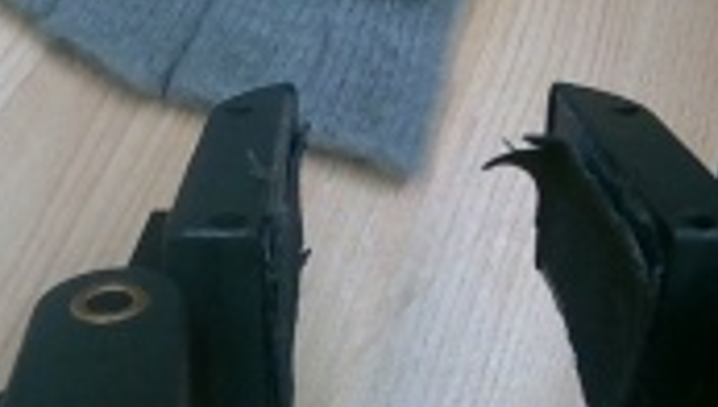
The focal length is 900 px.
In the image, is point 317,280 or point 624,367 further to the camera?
point 317,280

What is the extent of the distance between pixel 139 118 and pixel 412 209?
0.171 ft

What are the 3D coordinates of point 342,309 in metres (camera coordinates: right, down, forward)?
(-0.003, 0.018, 0.157)

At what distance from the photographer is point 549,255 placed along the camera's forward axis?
4.24 inches

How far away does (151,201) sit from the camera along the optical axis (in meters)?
0.16

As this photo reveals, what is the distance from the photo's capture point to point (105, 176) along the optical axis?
0.15m

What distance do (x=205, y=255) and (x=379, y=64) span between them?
96 mm

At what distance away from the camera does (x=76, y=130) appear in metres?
0.16

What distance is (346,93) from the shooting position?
165 millimetres

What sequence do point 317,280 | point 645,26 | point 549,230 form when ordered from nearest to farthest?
point 549,230, point 317,280, point 645,26

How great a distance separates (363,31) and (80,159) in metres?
0.06

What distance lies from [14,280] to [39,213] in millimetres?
12

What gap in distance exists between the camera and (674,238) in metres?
0.08

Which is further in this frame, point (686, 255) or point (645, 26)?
point (645, 26)

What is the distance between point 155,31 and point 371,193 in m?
0.05

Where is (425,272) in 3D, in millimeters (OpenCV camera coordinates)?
(12, 12, 163)

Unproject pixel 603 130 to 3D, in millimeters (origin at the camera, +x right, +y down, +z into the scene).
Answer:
(26, -8, 96)

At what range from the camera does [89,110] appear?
0.521 feet

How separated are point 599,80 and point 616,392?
4.38 inches

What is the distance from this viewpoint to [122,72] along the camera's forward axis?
0.16 m

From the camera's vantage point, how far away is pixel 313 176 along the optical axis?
0.16 metres

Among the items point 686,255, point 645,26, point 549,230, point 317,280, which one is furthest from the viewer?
point 645,26
